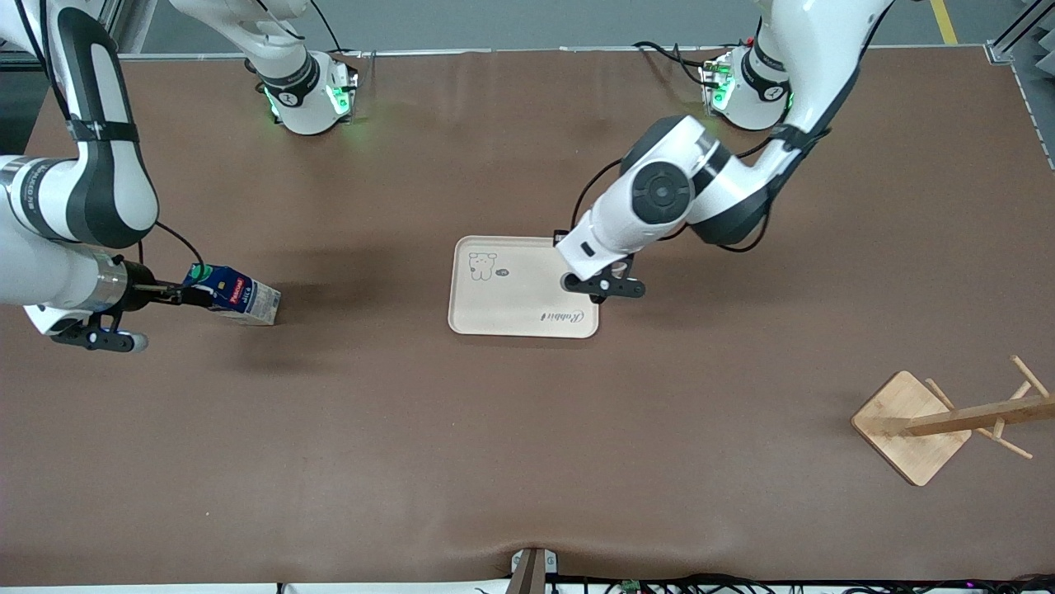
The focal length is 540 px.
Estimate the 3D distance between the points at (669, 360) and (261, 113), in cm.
109.8
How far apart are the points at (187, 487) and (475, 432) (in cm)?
54.1
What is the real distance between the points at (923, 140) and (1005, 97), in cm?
25.8
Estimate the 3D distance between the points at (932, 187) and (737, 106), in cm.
46.4
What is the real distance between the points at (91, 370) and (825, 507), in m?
1.441
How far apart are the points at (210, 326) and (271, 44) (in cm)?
57.6
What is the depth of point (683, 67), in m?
1.323
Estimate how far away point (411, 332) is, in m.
1.113
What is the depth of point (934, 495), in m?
0.978
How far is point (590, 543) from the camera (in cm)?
95.0
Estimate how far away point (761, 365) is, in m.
1.070
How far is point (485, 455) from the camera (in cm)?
102.1
